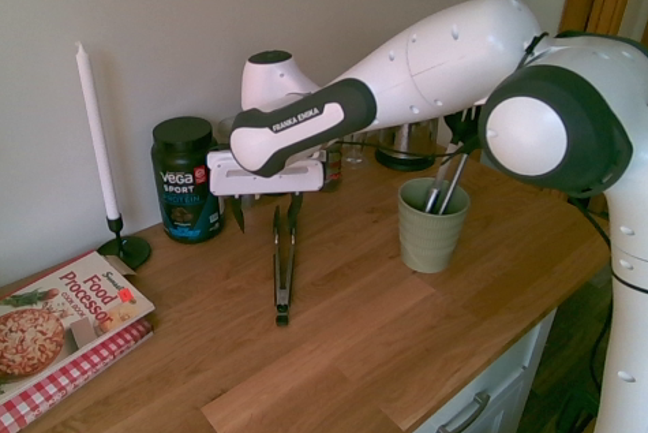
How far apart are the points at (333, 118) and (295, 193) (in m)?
0.356
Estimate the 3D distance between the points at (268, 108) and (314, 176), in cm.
22.9
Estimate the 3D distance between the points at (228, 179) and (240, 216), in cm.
9.2
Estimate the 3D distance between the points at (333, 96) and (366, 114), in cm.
4.4
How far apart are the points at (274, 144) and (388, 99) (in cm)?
17.1
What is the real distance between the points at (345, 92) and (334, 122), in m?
0.040
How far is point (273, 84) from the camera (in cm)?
81.2
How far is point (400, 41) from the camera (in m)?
0.599
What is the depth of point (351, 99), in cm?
61.5
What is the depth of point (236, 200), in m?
0.971
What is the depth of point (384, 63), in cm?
60.5
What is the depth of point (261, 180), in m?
0.944
